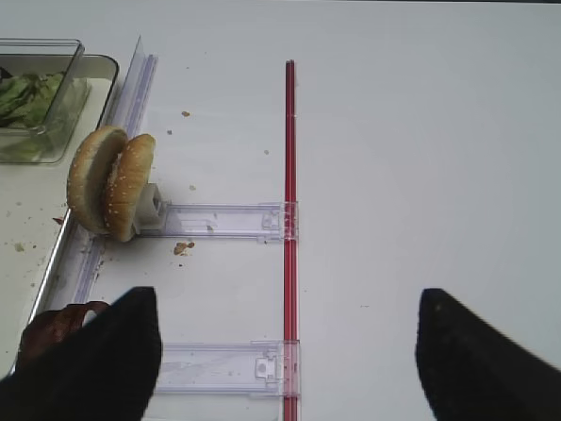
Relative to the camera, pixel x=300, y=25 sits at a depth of 594 mm.
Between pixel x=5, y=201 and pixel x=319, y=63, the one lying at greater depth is pixel x=319, y=63.
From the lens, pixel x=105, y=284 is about 378 mm away.
